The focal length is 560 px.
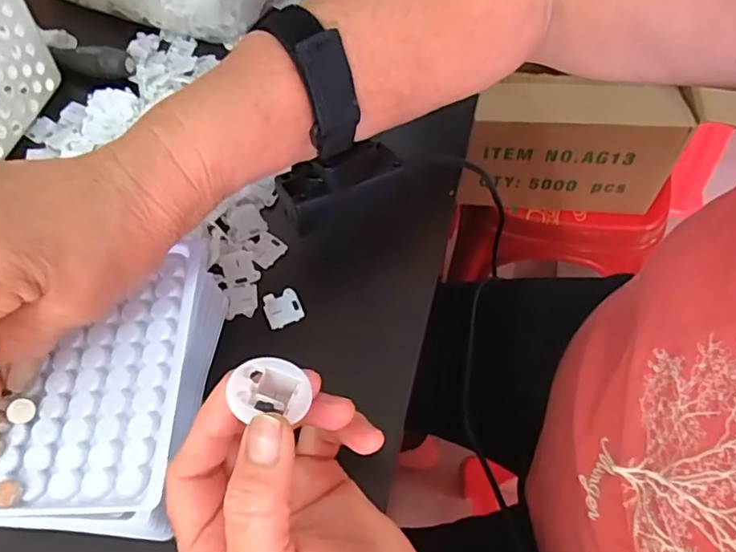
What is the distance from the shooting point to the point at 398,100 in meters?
0.28

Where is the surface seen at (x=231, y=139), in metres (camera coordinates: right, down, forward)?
(-0.060, -0.060, 0.247)

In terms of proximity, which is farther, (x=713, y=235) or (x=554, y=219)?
(x=554, y=219)

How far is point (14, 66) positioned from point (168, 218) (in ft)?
0.80

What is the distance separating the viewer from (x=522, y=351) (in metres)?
0.56

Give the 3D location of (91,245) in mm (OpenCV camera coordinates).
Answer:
(-108, -12, 221)

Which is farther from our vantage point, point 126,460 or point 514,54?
point 514,54

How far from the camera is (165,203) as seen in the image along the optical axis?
0.24m

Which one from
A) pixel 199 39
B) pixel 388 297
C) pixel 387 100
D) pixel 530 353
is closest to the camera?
pixel 387 100

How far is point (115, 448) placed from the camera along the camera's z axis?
0.24 meters

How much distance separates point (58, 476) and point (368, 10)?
0.25m

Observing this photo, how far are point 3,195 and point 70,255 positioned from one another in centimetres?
3.5

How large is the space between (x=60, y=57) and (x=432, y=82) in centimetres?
31.3

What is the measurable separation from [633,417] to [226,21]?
1.282 feet

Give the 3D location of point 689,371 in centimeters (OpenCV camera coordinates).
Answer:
(14.3, 4.2, 24.5)

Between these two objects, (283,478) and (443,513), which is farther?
(443,513)

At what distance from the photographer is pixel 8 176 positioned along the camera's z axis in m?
0.23

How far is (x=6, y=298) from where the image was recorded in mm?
212

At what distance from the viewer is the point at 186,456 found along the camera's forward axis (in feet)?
0.74

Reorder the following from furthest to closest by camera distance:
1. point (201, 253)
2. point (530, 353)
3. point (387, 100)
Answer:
point (530, 353) → point (201, 253) → point (387, 100)

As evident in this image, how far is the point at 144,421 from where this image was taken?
24.7 centimetres

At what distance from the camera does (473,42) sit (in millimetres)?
275

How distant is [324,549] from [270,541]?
1.07 inches
